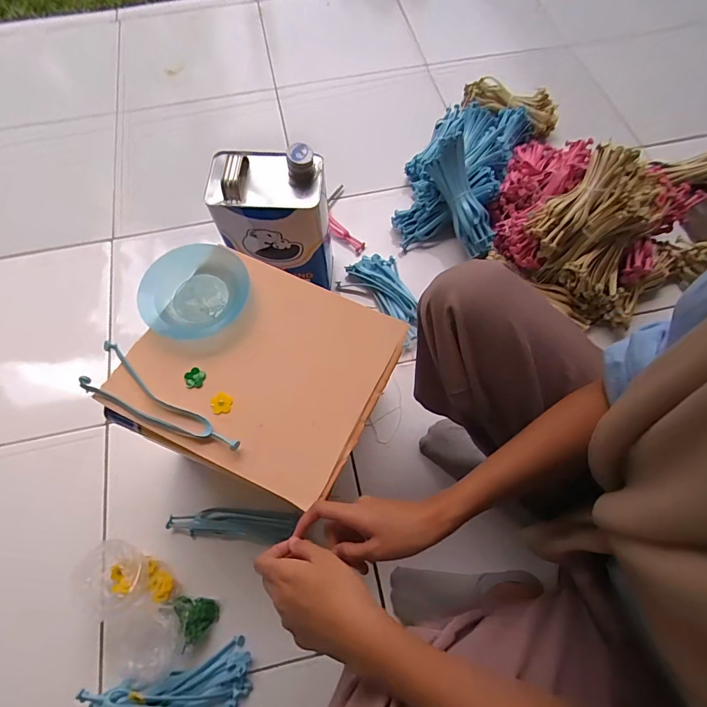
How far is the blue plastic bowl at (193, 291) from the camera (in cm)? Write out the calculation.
Edges: (137, 291), (249, 291)
Real size ≈ 13.7 cm
Size in pixels = 249 − 137 = 112 px
Focal length ≈ 410 px
Depth = focal length × real size ÷ size in pixels = 410 × 13.7 ÷ 112 = 50.2 cm
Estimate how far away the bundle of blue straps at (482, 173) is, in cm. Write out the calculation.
Edges: (484, 106), (405, 251)
Real size ≈ 33.9 cm
Size in pixels = √((484 − 405)² + (251 − 106)²) = 165 px
Depth = focal length × real size ÷ size in pixels = 410 × 33.9 ÷ 165 = 84.2 cm
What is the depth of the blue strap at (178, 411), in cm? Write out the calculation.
Edges: (104, 342), (238, 449)
Real size ≈ 18.8 cm
Size in pixels = √((238 − 104)² + (449 − 342)²) = 171 px
Depth = focal length × real size ÷ size in pixels = 410 × 18.8 ÷ 171 = 45.1 cm
